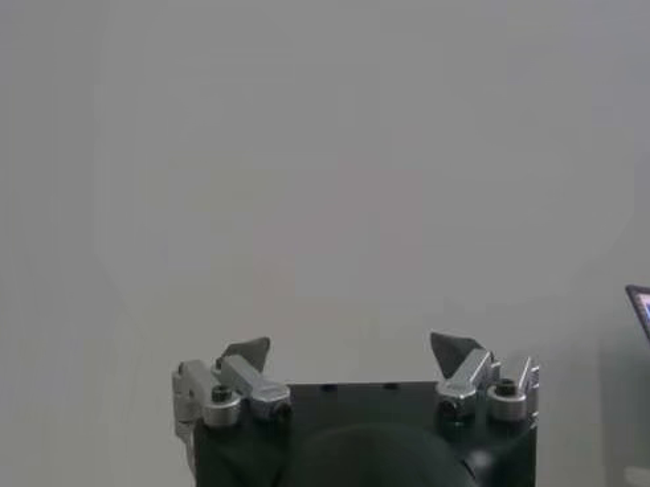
* **the spot at pixel [185, 249] z-depth:** 58 cm
* **estimated 3D distance, the spot at pixel [421, 52] to the spot at pixel [352, 327]:** 43 cm
* **estimated depth of the spot at pixel [633, 62]:** 73 cm
* **distance the spot at pixel [185, 249] to the spot at pixel [620, 245]:** 67 cm
* **the spot at pixel [620, 245] camera range:** 68 cm
